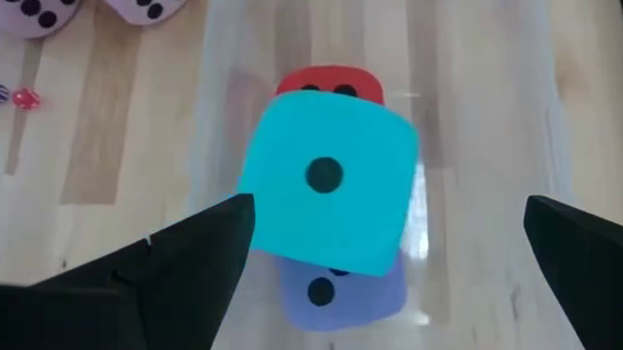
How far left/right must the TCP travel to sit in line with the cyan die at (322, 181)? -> Just about 1.0 inches left.
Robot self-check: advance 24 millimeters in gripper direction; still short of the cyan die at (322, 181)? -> yes
